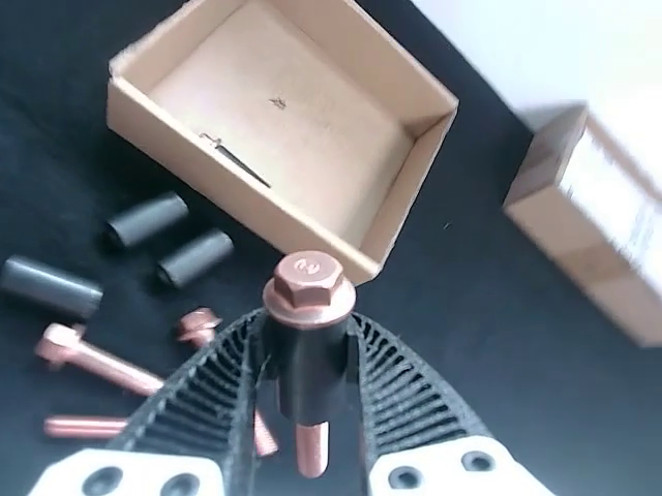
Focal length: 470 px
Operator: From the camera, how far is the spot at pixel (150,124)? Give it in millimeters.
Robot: 225 millimeters
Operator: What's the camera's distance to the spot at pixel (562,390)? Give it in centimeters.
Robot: 35.9 centimeters
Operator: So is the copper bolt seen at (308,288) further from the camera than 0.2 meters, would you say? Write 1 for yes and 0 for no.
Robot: 0
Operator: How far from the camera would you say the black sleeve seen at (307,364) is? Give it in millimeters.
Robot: 119 millimeters
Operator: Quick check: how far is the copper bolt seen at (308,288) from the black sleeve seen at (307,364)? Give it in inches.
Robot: 0.8 inches
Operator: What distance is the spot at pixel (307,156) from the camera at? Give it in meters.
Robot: 0.300 meters
